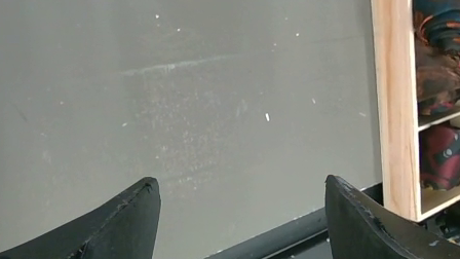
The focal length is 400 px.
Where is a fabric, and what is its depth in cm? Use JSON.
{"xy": [449, 148], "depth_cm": 44.0}
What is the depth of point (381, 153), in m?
0.498
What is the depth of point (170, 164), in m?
0.355
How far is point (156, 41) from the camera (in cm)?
33.4
